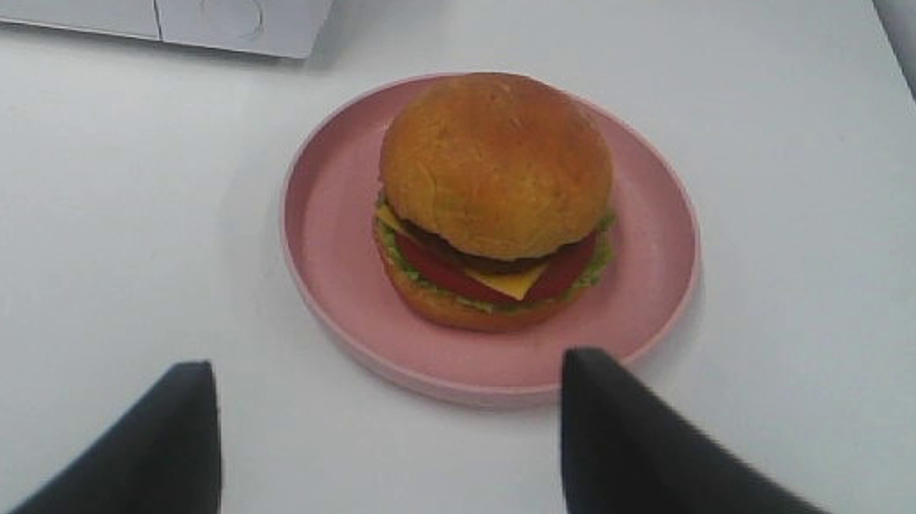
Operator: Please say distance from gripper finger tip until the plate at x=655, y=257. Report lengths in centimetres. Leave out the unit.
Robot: 35.4
